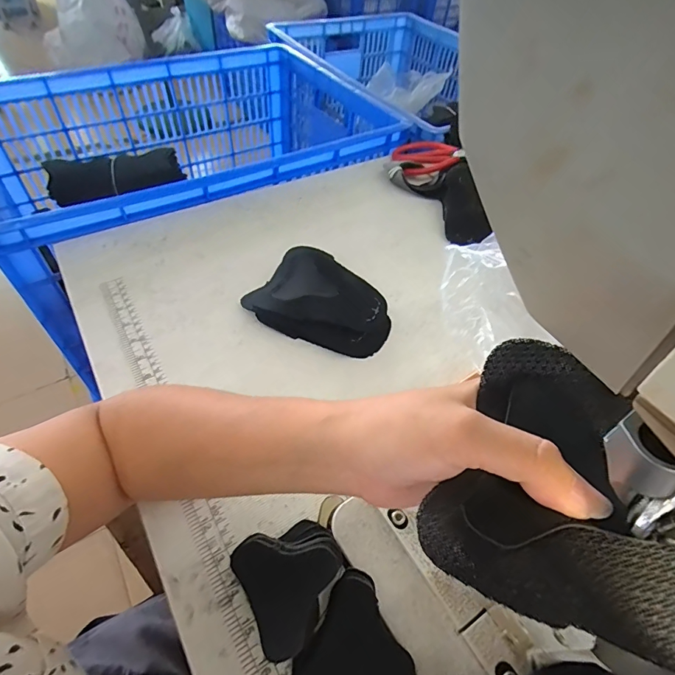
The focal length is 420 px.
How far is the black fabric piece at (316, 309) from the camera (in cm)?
45.6
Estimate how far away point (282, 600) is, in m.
0.278
